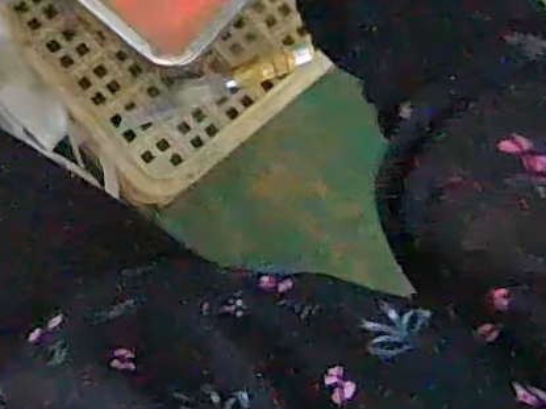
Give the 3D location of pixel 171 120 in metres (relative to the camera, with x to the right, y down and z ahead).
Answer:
(-0.100, -0.084, 0.719)

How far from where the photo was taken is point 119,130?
70.9 cm

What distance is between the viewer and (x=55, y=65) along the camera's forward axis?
0.69 metres

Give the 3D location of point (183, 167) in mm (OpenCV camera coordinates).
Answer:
(-88, -36, 716)

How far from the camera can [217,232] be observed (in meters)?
0.92

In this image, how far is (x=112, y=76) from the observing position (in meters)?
0.71

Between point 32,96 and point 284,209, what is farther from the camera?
point 284,209

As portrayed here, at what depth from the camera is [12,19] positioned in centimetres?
68.0

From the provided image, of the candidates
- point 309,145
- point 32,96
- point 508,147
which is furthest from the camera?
point 309,145

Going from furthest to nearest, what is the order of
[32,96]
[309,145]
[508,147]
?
[309,145]
[32,96]
[508,147]

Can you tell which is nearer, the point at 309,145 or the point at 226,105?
the point at 226,105

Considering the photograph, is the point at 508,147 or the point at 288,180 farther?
the point at 288,180

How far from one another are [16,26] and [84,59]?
7.0 cm

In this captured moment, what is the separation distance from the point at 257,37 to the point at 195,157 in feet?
0.45

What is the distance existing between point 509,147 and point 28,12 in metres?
0.52

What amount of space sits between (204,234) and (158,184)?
0.715ft

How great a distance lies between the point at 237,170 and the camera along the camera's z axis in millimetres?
903

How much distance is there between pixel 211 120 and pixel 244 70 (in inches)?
2.34

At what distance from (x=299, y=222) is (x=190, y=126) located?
0.23m

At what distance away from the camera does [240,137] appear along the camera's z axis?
73.4 centimetres

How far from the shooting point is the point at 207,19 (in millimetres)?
647

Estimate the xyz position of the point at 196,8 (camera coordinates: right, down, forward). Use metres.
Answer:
(-0.068, -0.174, 0.642)

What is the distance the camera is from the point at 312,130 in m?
0.87
